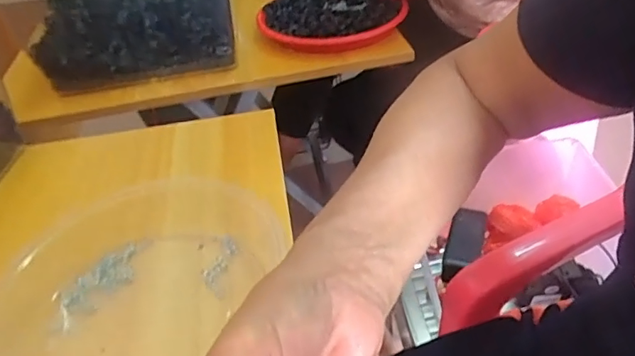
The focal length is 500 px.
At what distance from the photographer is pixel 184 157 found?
597mm

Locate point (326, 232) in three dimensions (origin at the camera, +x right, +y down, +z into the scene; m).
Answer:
(0.005, 0.027, 0.257)

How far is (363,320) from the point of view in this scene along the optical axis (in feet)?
0.757

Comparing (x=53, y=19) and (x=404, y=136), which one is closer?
(x=404, y=136)

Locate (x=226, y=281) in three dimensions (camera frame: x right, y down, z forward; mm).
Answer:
(-67, 78, 392)

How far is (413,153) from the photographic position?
30.9 cm

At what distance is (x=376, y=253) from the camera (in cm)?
25.7

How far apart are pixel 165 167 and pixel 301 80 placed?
0.229 meters

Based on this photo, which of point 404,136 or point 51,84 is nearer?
point 404,136

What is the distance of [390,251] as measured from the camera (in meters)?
0.263

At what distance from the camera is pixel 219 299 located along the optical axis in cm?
38.6

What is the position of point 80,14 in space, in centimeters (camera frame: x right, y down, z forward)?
(-35.7, -25.0, 80.4)

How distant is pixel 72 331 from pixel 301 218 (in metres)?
0.714

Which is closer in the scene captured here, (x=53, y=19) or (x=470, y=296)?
(x=470, y=296)

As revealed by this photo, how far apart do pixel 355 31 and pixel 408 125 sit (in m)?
0.426

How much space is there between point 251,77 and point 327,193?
0.577 m

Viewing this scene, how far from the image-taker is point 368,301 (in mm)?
238

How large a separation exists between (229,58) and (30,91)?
0.260 m

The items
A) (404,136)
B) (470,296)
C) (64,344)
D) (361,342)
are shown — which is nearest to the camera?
(361,342)

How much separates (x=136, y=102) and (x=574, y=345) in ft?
1.946

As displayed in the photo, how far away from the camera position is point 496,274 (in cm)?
42.3

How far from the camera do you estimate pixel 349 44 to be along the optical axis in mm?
727

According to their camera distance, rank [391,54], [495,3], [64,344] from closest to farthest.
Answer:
[64,344]
[391,54]
[495,3]
